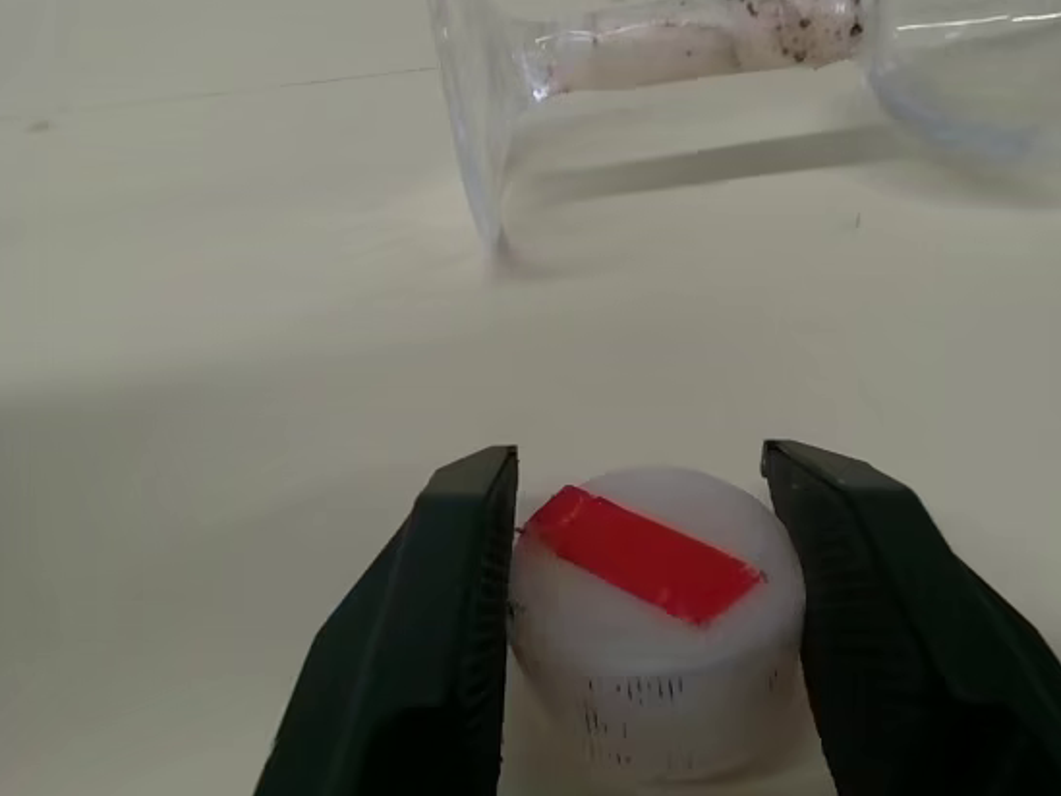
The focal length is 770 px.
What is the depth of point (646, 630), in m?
0.08
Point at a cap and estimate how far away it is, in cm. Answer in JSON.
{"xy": [656, 650], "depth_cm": 7.7}
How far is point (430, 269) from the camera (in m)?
0.17
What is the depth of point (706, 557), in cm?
8.3
